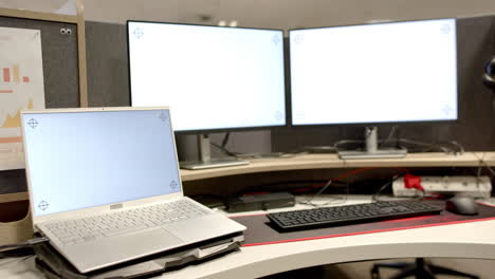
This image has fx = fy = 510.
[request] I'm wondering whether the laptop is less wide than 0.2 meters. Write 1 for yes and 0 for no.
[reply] 0
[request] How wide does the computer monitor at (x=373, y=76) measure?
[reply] around 0.48 meters
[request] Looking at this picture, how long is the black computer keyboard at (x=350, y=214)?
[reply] around 0.41 meters
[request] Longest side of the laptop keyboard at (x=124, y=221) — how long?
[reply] around 0.31 meters
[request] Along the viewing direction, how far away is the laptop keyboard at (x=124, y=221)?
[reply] around 1.05 meters
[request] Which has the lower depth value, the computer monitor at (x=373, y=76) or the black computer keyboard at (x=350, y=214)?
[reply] the black computer keyboard
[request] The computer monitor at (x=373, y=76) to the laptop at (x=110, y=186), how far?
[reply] around 0.82 meters
